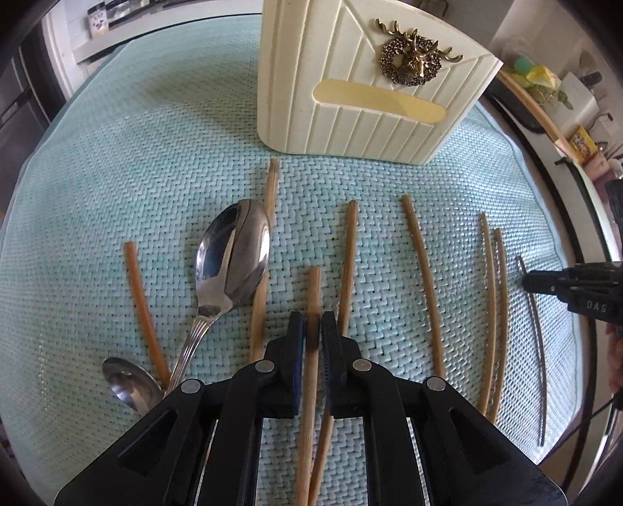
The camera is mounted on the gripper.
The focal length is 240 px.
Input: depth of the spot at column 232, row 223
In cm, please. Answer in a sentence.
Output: Looking through the camera, the spot at column 232, row 223 is about 12.1 centimetres away.
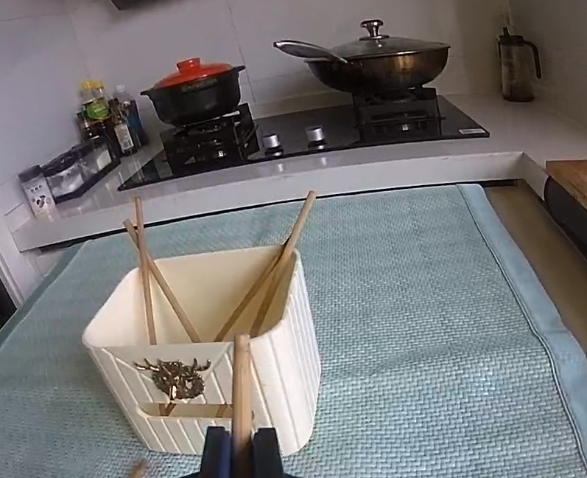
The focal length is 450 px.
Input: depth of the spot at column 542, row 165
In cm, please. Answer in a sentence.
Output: Looking through the camera, the spot at column 542, row 165 is about 62.9 centimetres away.
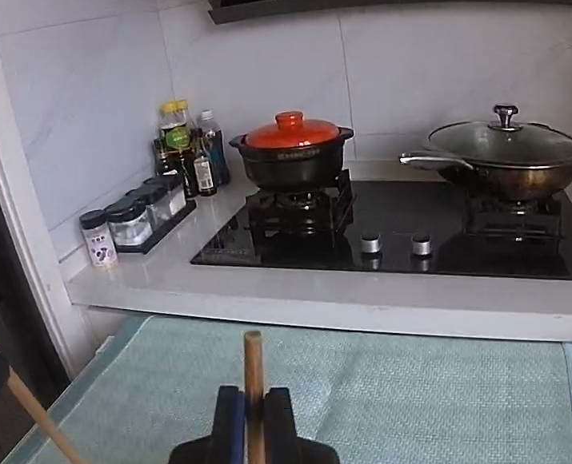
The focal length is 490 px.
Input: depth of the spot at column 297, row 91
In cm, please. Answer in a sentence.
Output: Looking through the camera, the spot at column 297, row 91 is about 122.5 centimetres away.
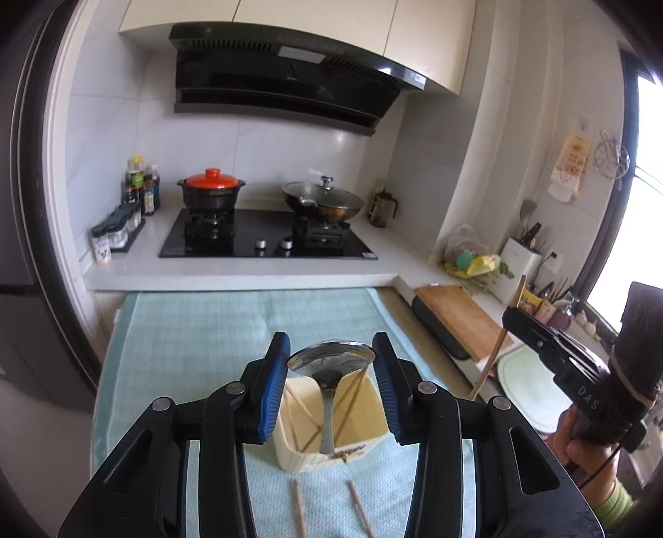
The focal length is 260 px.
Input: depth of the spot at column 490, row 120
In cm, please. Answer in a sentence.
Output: Looking through the camera, the spot at column 490, row 120 is about 73.9 centimetres away.
